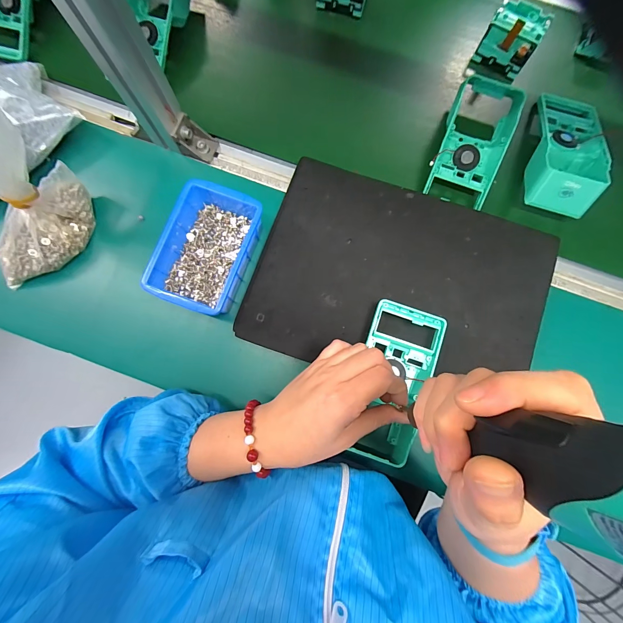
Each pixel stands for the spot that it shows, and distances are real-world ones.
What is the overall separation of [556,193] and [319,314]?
338 mm

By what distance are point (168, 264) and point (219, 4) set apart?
1.443 ft

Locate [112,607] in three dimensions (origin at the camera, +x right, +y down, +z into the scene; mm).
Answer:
(-114, 170, 168)

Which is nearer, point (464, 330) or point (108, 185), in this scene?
point (464, 330)

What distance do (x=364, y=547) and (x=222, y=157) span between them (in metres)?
0.473

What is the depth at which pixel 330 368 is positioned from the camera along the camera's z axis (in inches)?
10.06

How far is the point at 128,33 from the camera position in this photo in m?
0.278

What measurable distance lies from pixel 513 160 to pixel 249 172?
0.373 meters

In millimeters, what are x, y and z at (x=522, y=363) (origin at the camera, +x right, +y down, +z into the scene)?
(246, 61, 344)

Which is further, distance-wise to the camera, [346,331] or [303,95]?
[303,95]

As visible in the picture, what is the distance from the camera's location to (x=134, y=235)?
1.340ft

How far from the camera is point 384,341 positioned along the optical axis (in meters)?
0.335

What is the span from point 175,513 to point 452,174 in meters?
0.482

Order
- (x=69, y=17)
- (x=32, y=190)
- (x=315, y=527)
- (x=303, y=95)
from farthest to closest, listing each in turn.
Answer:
(x=303, y=95)
(x=32, y=190)
(x=69, y=17)
(x=315, y=527)

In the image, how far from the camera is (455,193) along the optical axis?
41.2 cm

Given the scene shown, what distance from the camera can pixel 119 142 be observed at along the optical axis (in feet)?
1.361

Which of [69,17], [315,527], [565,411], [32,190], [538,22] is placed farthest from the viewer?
[538,22]

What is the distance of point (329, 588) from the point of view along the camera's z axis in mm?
208

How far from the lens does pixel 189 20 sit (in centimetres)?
44.8

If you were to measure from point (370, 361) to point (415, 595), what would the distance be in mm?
172

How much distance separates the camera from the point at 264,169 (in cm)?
41.6

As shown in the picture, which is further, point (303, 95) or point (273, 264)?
point (303, 95)

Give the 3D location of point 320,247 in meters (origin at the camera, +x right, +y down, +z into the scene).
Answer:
(0.011, -0.080, 0.366)
